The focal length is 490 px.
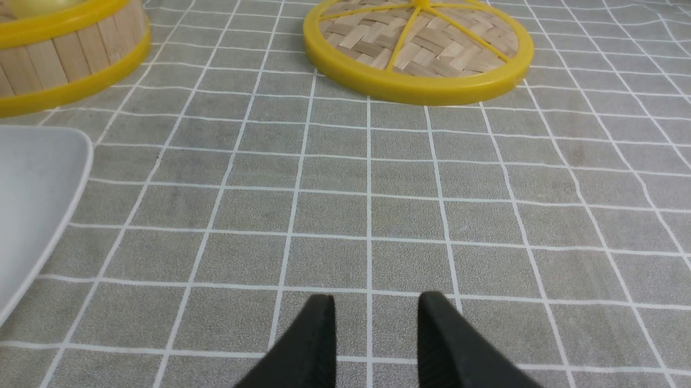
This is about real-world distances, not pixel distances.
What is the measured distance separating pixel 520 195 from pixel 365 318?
0.427 ft

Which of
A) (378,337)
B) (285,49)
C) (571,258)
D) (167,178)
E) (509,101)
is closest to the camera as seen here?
(378,337)

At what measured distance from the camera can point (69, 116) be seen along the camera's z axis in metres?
0.340

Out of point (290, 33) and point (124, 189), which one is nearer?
point (124, 189)

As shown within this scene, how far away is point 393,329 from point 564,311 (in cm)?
8.4

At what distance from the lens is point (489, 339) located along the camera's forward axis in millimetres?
224

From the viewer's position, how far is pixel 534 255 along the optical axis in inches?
10.29

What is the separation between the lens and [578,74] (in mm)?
409

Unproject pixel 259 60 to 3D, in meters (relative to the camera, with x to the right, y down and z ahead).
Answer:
(-0.070, -0.116, 0.407)

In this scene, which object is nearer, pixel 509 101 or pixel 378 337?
pixel 378 337

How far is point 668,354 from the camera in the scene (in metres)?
0.221

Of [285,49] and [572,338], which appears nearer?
[572,338]

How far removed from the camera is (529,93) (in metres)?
0.384

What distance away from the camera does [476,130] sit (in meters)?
0.344

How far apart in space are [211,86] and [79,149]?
0.115 metres

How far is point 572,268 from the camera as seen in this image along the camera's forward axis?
0.840ft

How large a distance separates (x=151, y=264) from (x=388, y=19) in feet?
0.926

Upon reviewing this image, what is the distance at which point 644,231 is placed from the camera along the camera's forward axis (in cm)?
27.7

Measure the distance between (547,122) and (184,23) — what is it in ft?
1.072

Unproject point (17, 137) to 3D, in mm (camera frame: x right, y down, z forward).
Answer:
(-198, -38, 298)

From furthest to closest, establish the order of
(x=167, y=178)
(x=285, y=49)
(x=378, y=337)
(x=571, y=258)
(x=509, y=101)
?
(x=285, y=49) → (x=509, y=101) → (x=167, y=178) → (x=571, y=258) → (x=378, y=337)

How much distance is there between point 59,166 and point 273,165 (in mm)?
125

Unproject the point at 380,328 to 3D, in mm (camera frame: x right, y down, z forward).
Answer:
(17, 60, 227)
